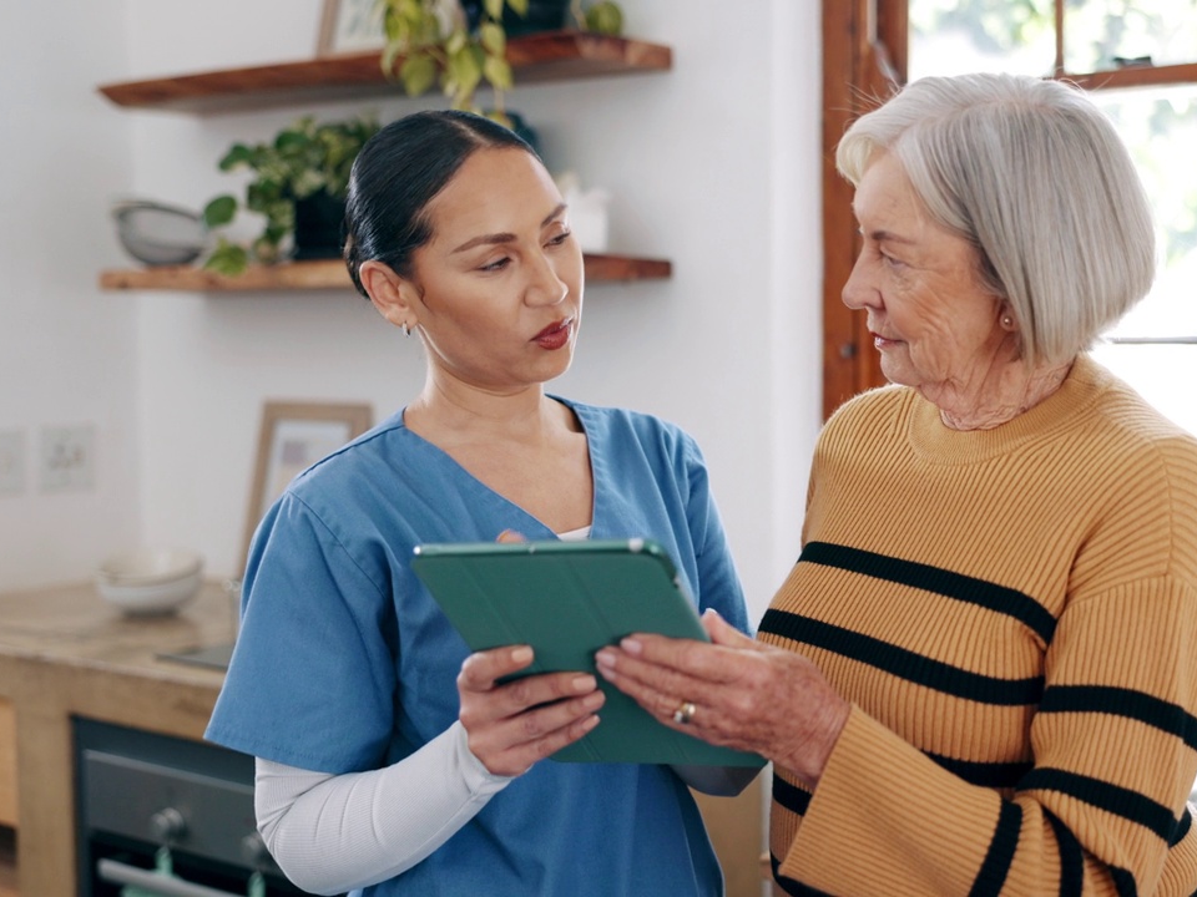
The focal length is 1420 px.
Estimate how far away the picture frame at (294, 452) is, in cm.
281.6
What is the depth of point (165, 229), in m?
2.746
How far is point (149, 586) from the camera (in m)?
2.643
